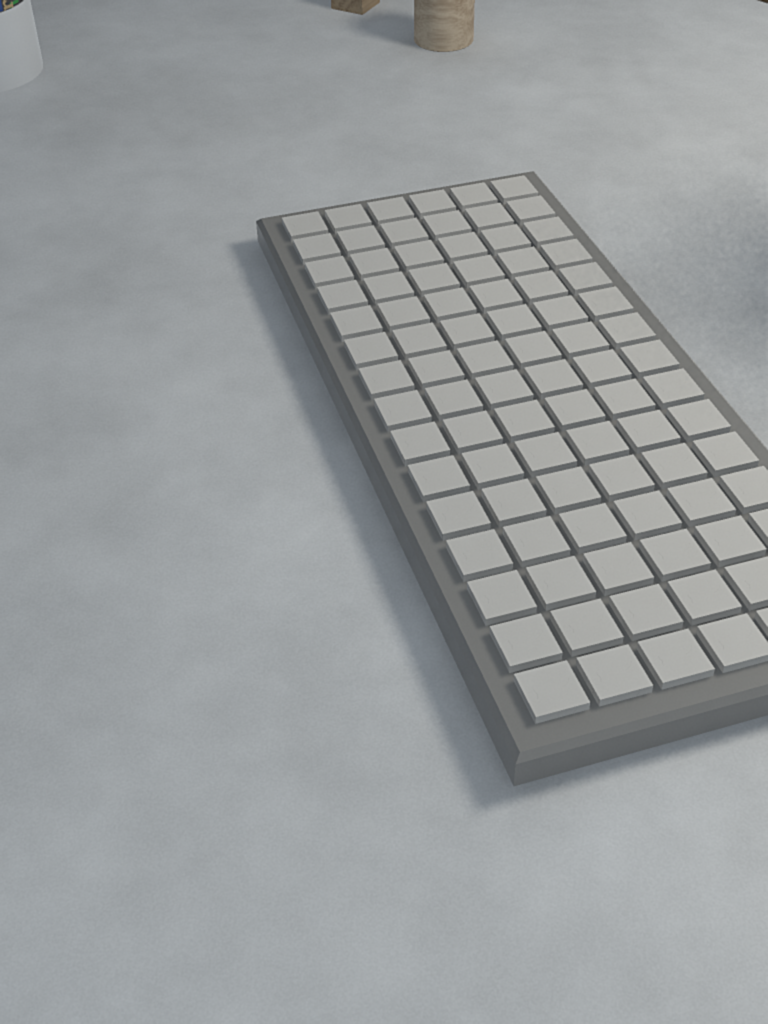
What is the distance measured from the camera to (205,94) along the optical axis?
26.69 inches

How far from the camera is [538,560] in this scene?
397 mm

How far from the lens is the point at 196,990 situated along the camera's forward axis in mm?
313

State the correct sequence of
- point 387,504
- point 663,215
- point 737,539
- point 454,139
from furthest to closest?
point 454,139, point 663,215, point 387,504, point 737,539

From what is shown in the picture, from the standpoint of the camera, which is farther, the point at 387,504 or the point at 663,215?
the point at 663,215

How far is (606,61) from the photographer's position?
699 mm

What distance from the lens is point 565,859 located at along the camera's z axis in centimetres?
33.7

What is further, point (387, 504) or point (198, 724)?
point (387, 504)

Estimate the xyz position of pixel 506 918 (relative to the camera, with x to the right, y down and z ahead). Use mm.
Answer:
(31, 102, 325)

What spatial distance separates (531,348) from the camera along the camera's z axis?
0.476 meters

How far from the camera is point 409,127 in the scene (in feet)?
2.119

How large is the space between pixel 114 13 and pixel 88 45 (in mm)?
46

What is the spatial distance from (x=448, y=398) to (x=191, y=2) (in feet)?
1.425

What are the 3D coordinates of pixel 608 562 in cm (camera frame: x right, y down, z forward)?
(6.8, 1.5, 39.3)

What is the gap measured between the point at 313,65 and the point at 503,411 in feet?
1.106

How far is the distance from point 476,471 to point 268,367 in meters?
0.113

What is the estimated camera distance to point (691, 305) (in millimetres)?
525
